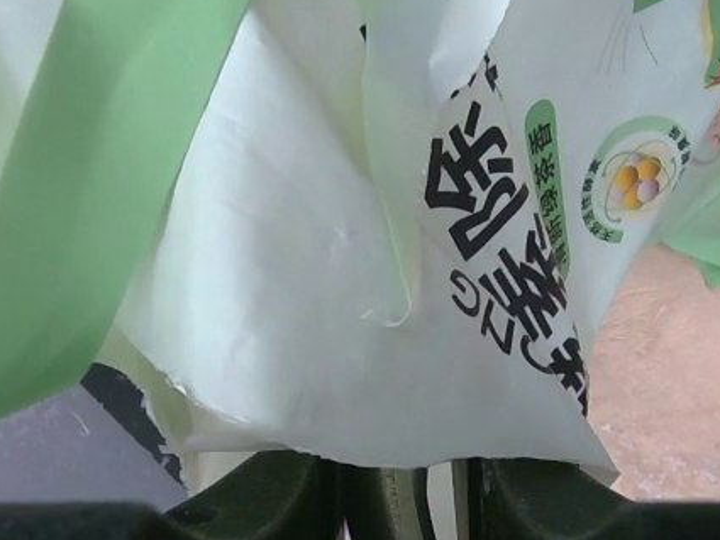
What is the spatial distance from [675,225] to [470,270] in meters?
0.193

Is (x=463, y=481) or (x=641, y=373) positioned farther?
(x=641, y=373)

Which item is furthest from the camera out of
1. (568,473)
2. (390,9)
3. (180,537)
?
(390,9)

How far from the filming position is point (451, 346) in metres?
0.104

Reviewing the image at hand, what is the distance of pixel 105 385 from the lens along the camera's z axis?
1.573ft

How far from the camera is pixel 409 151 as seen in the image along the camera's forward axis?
0.110m

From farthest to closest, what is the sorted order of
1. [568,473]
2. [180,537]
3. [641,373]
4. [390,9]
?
[641,373] > [390,9] > [568,473] > [180,537]

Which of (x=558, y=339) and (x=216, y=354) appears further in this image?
(x=558, y=339)

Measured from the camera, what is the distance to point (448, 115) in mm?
118

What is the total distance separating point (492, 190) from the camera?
0.411ft

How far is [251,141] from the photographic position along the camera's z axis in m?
0.091

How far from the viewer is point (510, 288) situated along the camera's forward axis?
0.121 m

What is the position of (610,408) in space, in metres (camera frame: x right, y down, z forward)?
(0.132, 0.073, 0.337)

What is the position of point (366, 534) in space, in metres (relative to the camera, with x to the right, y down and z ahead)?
(0.001, 0.041, 0.101)

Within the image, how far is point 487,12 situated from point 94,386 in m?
0.442

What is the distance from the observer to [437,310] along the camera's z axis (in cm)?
10.4

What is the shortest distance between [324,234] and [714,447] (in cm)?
30.8

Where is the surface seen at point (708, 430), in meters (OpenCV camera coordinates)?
(0.176, 0.081, 0.319)

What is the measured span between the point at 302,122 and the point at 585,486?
0.061 metres

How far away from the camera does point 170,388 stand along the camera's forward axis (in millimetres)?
91

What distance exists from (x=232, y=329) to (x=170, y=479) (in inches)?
17.44

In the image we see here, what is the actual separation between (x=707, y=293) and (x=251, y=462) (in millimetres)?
273

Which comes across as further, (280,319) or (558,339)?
(558,339)
